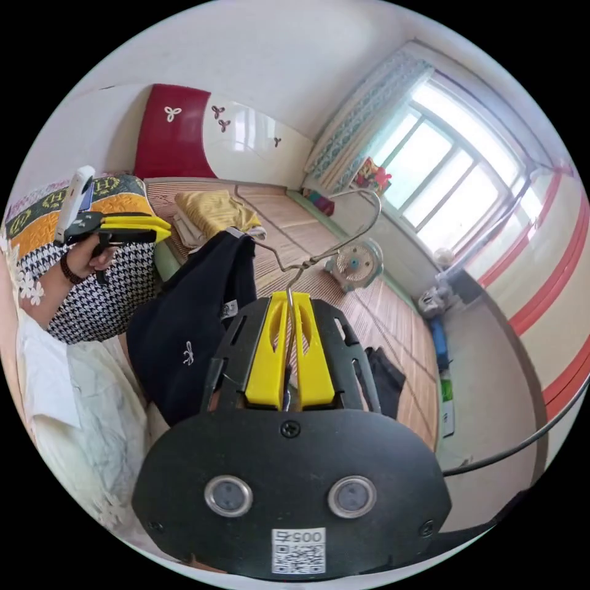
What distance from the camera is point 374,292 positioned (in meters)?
1.321

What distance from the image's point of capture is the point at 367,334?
0.897 meters

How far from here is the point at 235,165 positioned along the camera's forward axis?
1.000m

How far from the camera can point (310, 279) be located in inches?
36.90

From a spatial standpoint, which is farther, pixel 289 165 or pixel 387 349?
pixel 289 165

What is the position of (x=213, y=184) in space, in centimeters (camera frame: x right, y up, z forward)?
(-57.6, 78.5, 95.8)

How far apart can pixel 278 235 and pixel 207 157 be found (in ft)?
2.344

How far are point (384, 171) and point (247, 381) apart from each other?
2380 mm

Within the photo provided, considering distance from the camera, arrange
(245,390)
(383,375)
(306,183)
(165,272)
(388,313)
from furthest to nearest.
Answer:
(306,183) → (388,313) → (383,375) → (165,272) → (245,390)

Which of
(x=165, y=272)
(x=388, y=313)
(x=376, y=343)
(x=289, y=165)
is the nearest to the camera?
(x=165, y=272)

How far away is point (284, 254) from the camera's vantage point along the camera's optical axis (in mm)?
958

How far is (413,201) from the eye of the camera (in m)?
1.632

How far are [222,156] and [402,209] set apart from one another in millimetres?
2041

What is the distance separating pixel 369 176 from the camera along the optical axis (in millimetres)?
1655

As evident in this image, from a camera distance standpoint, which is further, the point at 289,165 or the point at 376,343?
the point at 289,165

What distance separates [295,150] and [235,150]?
2.601 feet

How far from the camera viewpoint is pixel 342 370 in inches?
2.69

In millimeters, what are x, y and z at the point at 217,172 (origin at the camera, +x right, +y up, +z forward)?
(-548, 872, 932)

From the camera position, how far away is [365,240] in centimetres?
95.6

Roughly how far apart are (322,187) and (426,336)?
6.639ft

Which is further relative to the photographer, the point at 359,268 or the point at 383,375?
the point at 359,268

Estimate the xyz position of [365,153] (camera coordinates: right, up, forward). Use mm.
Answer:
(785, 1633, 1449)

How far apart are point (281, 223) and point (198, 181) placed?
0.659m
